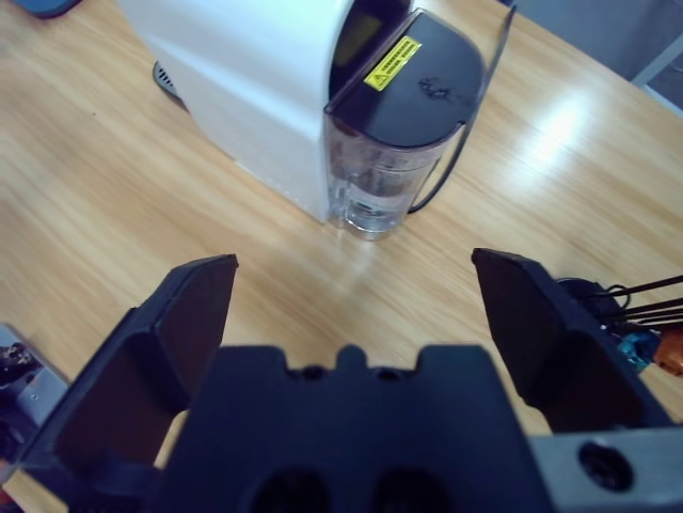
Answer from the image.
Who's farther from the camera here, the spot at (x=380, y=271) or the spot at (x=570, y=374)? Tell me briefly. The spot at (x=380, y=271) sits farther back.
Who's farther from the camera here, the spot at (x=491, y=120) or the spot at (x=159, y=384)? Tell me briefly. The spot at (x=491, y=120) sits farther back.
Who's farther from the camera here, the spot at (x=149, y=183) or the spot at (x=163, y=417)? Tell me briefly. The spot at (x=149, y=183) sits farther back.
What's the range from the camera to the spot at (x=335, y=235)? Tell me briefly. Somewhere near 13.5 in.
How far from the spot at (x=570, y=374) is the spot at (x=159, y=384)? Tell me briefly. ~4.0 in
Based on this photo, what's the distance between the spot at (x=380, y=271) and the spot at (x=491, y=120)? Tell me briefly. The distance is about 9.5 in.
